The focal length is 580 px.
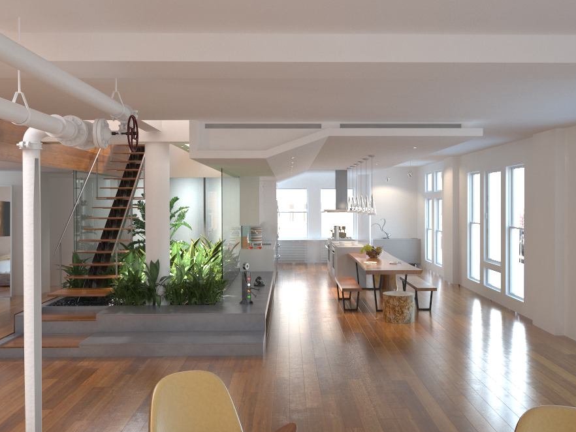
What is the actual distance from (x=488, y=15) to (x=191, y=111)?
3556 mm

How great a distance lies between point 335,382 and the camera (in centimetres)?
566

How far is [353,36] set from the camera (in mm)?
3551

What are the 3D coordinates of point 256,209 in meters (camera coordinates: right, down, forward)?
(-0.62, -0.12, 11.55)

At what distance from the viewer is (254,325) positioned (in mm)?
7262

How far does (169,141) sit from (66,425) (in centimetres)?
419

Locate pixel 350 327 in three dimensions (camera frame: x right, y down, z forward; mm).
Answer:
(874, 1558, 8111)

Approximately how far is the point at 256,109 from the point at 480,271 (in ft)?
21.7

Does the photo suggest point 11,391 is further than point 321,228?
No

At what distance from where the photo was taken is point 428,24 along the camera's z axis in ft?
11.0

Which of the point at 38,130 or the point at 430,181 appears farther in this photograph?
the point at 430,181

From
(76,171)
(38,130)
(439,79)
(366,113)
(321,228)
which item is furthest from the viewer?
(321,228)

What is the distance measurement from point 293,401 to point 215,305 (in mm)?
2939

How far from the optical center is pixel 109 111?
3.93m

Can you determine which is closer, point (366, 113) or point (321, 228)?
point (366, 113)

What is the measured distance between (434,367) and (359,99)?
9.66 feet

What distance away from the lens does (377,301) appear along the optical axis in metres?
10.2

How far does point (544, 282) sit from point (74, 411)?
19.9 feet

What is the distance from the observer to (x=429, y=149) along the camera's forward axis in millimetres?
8504

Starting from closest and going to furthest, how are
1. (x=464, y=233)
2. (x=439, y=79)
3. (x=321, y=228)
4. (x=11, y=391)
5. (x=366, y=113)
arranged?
(x=439, y=79) → (x=11, y=391) → (x=366, y=113) → (x=464, y=233) → (x=321, y=228)

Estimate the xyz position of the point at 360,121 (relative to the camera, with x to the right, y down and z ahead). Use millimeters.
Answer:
(862, -1116, 6813)

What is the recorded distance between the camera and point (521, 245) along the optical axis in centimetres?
908

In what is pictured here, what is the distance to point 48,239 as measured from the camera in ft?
38.1
